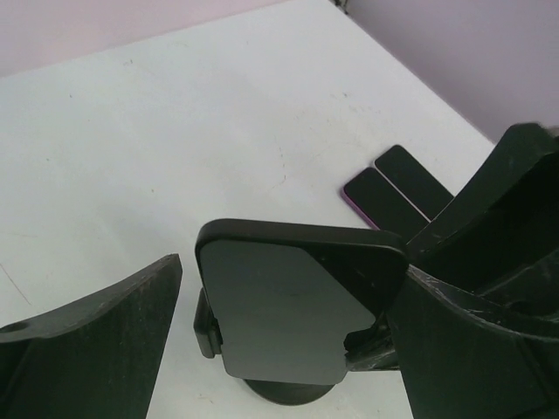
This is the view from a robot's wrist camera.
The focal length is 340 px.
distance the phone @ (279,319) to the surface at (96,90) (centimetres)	43.5
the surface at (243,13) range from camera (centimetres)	59.2
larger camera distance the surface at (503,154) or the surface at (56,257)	surface at (56,257)
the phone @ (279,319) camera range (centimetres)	14.1
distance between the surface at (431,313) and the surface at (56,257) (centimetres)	36.0
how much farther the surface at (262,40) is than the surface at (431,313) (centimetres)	47.8
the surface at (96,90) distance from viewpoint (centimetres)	44.1
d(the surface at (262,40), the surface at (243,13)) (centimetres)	7.2
